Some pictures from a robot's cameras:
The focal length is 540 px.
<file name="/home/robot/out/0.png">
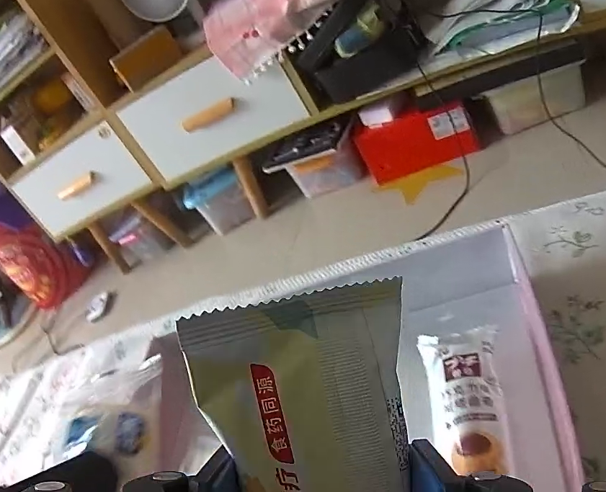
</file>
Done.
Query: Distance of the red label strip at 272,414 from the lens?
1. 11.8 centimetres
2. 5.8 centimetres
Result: 1. 11.8 centimetres
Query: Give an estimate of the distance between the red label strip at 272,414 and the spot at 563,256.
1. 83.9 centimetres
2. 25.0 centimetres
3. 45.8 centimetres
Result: 2. 25.0 centimetres
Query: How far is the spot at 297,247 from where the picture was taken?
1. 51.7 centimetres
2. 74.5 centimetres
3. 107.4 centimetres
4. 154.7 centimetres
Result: 3. 107.4 centimetres
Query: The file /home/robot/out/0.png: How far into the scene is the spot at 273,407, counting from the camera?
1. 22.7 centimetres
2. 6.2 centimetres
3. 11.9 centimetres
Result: 3. 11.9 centimetres
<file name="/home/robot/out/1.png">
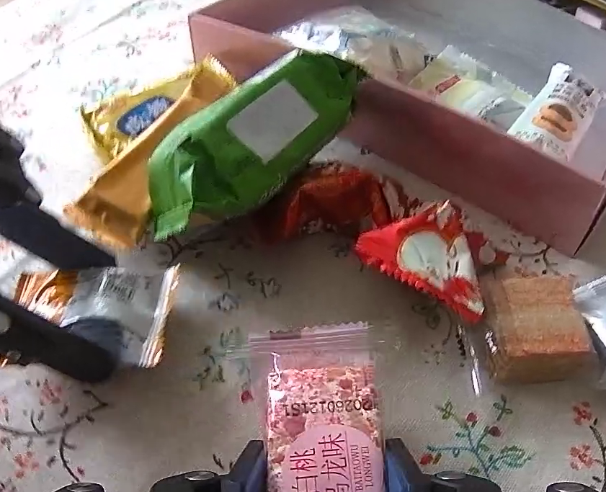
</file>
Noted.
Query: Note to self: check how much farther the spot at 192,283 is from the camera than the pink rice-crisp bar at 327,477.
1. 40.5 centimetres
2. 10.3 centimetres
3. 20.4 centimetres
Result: 2. 10.3 centimetres
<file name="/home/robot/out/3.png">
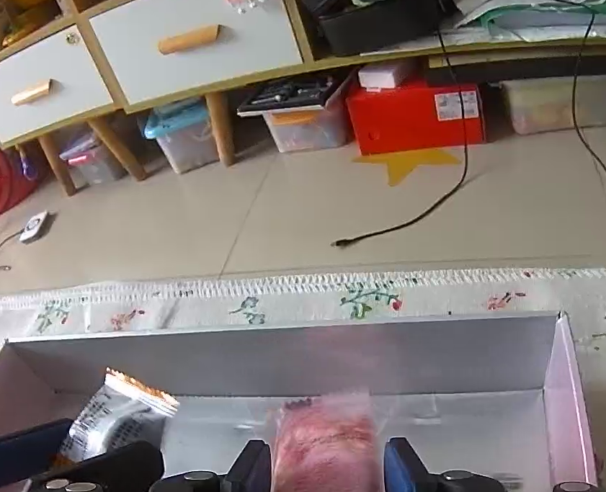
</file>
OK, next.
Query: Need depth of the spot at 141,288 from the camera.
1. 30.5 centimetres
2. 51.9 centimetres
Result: 1. 30.5 centimetres
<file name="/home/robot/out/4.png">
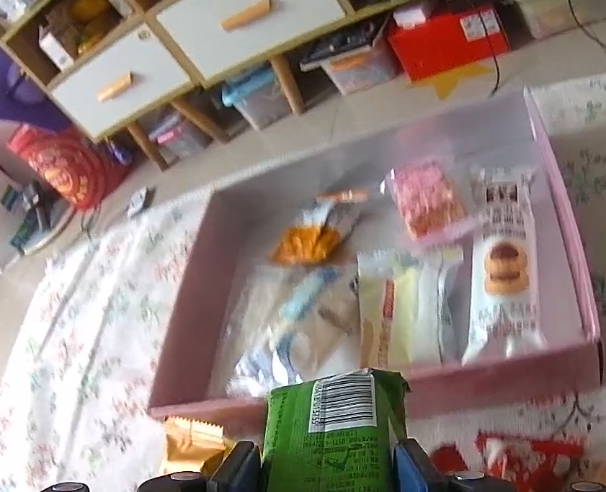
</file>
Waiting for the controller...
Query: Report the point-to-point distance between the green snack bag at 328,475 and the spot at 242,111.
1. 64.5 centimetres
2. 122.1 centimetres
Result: 2. 122.1 centimetres
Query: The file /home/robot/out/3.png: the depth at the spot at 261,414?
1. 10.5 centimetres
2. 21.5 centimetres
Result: 2. 21.5 centimetres
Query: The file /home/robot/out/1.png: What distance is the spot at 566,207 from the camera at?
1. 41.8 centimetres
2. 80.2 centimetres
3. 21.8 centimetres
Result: 3. 21.8 centimetres
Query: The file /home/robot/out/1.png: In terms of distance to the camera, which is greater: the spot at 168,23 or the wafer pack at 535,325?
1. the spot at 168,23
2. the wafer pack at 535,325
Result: 1. the spot at 168,23
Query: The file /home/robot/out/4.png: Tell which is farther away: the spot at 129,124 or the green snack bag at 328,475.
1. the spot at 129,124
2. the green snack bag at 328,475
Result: 1. the spot at 129,124
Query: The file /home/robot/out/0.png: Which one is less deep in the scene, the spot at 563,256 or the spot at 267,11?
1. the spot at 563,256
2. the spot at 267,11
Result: 1. the spot at 563,256
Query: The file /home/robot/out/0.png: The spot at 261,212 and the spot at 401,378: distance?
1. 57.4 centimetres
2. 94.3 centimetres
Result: 2. 94.3 centimetres
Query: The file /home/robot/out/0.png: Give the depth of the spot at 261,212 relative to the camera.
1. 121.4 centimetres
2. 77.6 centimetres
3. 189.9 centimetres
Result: 1. 121.4 centimetres
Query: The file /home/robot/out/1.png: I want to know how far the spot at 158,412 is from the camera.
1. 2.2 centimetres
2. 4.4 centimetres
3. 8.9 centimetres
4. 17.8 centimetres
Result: 4. 17.8 centimetres
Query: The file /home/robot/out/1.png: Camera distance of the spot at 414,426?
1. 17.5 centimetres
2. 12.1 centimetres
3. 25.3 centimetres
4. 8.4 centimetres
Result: 1. 17.5 centimetres
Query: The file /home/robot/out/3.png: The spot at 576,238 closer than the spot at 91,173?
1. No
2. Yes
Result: 2. Yes
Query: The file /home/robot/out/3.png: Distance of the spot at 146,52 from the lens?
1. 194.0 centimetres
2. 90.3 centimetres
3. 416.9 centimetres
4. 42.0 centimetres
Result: 2. 90.3 centimetres
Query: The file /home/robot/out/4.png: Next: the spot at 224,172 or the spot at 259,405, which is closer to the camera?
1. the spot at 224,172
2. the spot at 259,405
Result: 2. the spot at 259,405
